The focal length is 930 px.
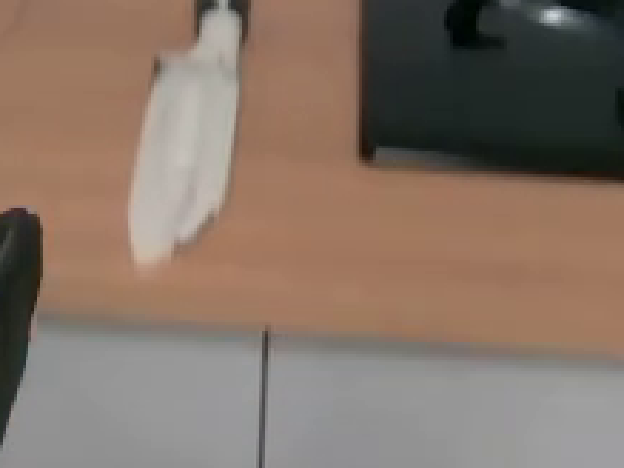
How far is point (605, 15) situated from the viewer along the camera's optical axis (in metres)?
0.510

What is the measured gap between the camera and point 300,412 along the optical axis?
1.386 ft

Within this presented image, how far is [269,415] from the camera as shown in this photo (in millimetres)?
425

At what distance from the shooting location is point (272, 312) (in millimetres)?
367

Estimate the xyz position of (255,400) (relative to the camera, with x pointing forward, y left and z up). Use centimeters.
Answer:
(41.7, 2.5, -7.5)

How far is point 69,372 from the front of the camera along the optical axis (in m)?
0.404

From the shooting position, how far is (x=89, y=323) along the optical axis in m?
0.382

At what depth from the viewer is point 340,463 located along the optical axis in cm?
44.9

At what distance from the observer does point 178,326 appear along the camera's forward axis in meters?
0.385

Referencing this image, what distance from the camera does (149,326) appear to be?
385 millimetres
